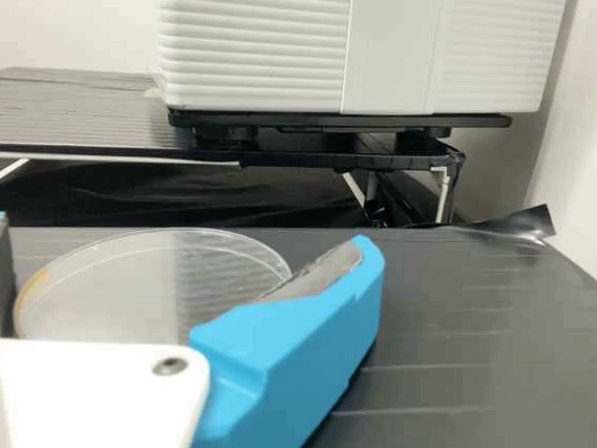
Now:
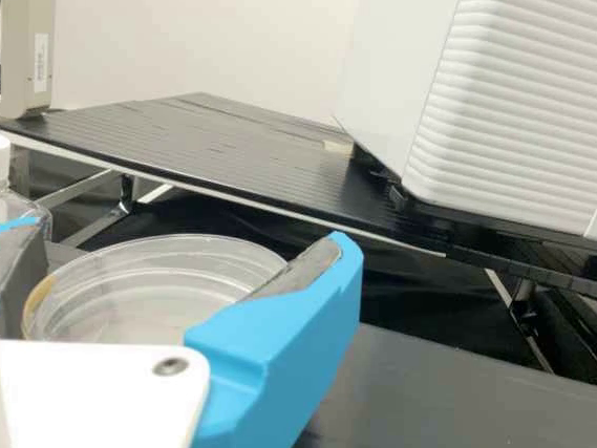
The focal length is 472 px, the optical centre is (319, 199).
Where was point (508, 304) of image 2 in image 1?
[363, 206]
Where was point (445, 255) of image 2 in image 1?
[238, 163]
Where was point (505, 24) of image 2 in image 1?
out of view
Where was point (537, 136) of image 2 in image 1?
[264, 22]
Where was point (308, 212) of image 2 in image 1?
[89, 150]
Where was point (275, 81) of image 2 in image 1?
[104, 40]
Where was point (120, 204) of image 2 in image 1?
out of view
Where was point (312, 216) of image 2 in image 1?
[93, 154]
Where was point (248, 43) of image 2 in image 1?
[62, 4]
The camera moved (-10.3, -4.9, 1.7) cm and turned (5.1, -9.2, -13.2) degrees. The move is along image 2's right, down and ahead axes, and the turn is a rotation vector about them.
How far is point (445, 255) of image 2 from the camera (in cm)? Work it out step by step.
In image 1: (238, 163)
Lens distortion: small
Without the rotation = (238, 163) rotated by (-5.1, 9.2, 13.2) degrees = (319, 196)
Disparity in x = 319 - 445 = -126 px
Pixels from centre = 319 - 319 = 0 px
Depth = (focal length * move right - pixels from centre * move ahead) / disparity = (472 * (-10.3) - 0 * 1.7) / (-126) = (-4861.6 - 0) / (-126) = -4861.6 / (-126) = 38.6 cm
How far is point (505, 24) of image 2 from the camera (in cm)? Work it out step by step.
In image 1: out of view, so can't triangulate
Depth by eye ≈ 28.6 cm
